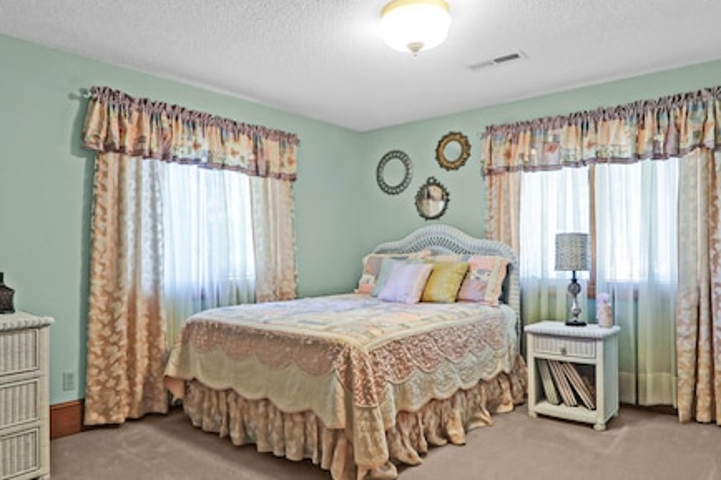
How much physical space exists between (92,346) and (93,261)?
0.54 meters

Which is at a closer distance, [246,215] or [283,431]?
[283,431]

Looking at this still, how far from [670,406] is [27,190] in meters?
4.42

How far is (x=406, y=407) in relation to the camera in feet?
9.46

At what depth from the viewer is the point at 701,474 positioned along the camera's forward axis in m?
2.74

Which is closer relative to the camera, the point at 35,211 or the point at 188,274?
the point at 35,211

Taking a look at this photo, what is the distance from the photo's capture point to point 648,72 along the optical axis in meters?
3.86

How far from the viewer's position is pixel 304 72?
3.78m

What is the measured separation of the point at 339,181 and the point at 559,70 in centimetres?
231

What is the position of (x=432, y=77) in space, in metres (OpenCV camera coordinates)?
(0.52, -1.18, 3.92)

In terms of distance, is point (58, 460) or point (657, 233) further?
point (657, 233)

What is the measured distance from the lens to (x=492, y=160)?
14.9 feet

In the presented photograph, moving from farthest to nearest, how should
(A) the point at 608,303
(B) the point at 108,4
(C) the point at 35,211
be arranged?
1. (A) the point at 608,303
2. (C) the point at 35,211
3. (B) the point at 108,4

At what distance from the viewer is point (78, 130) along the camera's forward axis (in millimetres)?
3404

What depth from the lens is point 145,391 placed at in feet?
11.9

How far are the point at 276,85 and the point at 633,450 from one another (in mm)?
3381

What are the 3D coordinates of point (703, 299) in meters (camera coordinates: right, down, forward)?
(2.22, 0.39, 3.54)

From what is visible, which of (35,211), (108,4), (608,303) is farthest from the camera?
(608,303)

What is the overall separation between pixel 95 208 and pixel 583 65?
340 centimetres

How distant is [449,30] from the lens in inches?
122

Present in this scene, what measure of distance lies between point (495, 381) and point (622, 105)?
220cm

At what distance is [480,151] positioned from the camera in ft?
15.4

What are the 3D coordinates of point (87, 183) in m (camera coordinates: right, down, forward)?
(-1.79, -0.37, 3.44)
